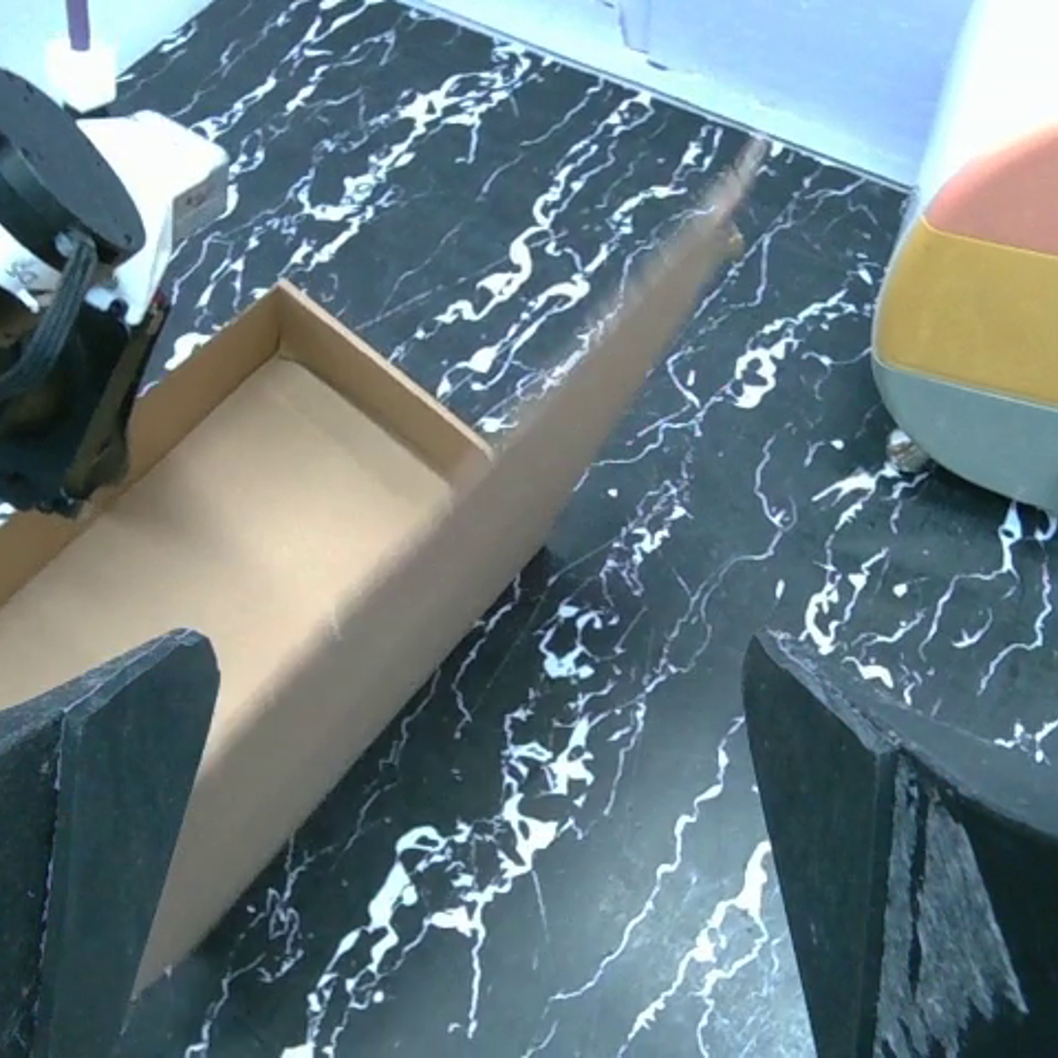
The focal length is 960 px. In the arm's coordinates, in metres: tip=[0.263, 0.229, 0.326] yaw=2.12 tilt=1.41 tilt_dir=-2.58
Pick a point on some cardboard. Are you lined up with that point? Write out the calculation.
Cardboard: at (322, 527)
Where the gripper would land if lowered vertically: (587, 938)
Offset right in the picture: about -0.125 m
Offset up in the picture: about 0.200 m
Picture right, in the arm's axes = (cos(yaw), sin(yaw)) = (cos(2.12), sin(2.12)) = (-0.522, 0.853)
Picture up, in the arm's axes = (-sin(yaw), cos(yaw)) = (-0.853, -0.522)
Move = offset right * picture right + offset up * picture up = -0.125 * (-0.522, 0.853) + 0.200 * (-0.853, -0.522) = (-0.105, -0.211) m
Goal = tip + move = (0.263, 0.229) + (-0.105, -0.211) = (0.158, 0.018) m
Distance to move = sqrt((-0.105)^2 + (-0.211)^2) = 0.236 m
Lined up (within 0.02 m)? 0.236 >= 0.02, so no
